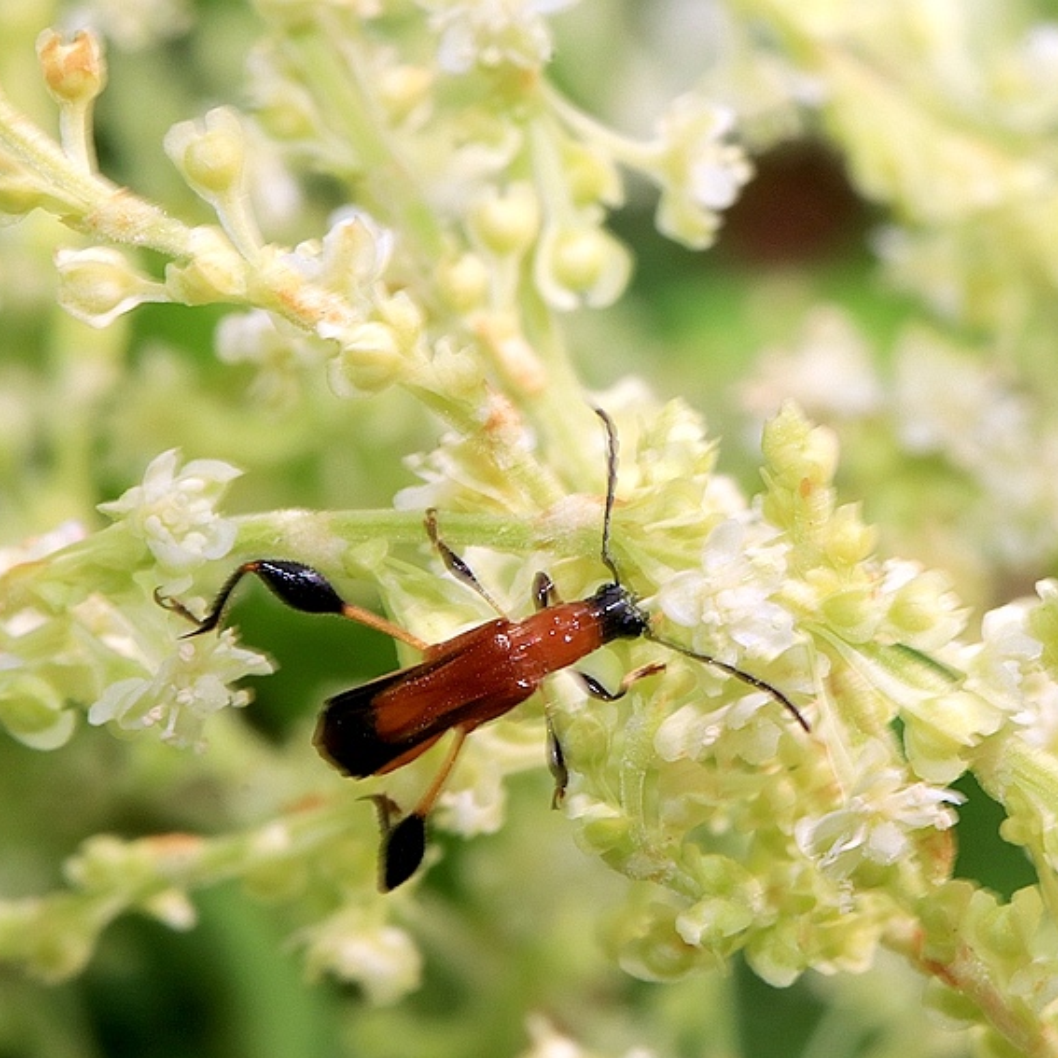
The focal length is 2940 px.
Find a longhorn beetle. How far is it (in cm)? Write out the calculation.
Pixel: (463, 672)
Opposite edges: (189, 633), (779, 691)
Size in pixels = √((779 - 189)² + (691 - 633)²) = 593 px
Physical size ≈ 1.5 cm
Depth = focal length × physical size / size in pixels = 2940 × 1.5 / 593 = 7.4 cm
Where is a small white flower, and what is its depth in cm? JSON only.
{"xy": [180, 691], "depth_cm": 7.3}
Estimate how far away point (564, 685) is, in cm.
7.6
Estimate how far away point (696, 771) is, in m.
0.07
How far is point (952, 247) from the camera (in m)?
0.11
